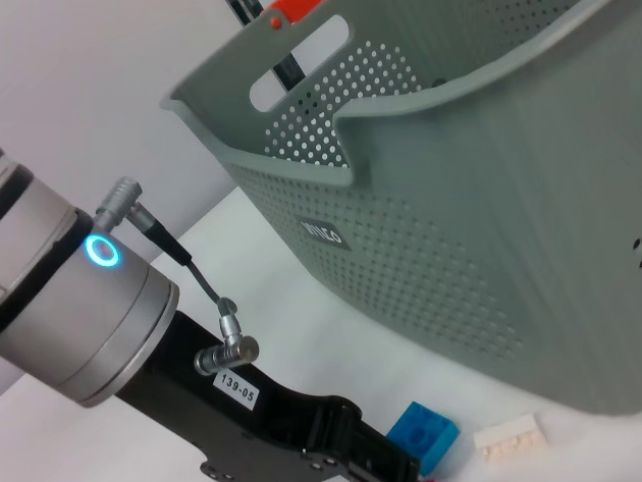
Q1. How far away does the blocks at x=422, y=435 sit from the point where this was shot, in centimeters?
A1. 33.2

Q2. Does the point at x=203, y=371 sit beyond the 10 cm mark from the camera?
A2. yep

Q3. Is the point at x=238, y=95 at a shallower depth than the point at x=593, y=219?
A3. nope

Q4. Distance of the point at x=555, y=193 from the lens, in centimeters?
A4. 20.7

Q5. Depth of the point at x=560, y=298 from the viewer, in centimeters?
A5. 23.7

Q6. Which is nearer to the camera, would you say: the point at x=326, y=366 or the point at x=46, y=102?
A6. point at x=326, y=366

Q7. How far off is the point at x=593, y=219 from the blocks at x=422, y=435, in centimeters?
A7. 16.7

Q8. Taking depth into account, what's the distance between the point at x=203, y=371 and the point at x=326, y=366, in centimeters?
A8. 19.2

